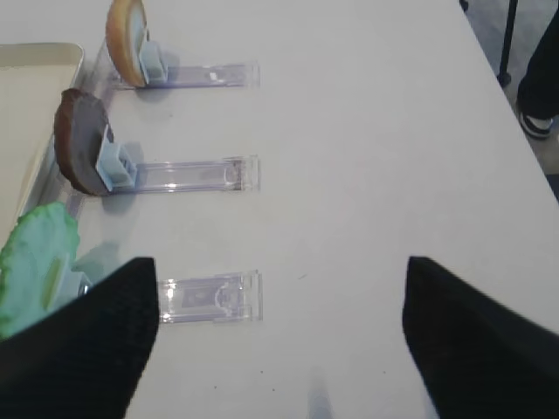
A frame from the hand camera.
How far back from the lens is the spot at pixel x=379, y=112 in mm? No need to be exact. 463mm.
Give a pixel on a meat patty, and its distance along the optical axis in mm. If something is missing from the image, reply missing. x=79, y=140, 345mm
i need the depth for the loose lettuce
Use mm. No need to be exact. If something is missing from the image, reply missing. 275mm.
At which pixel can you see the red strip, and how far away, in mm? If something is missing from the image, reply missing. missing
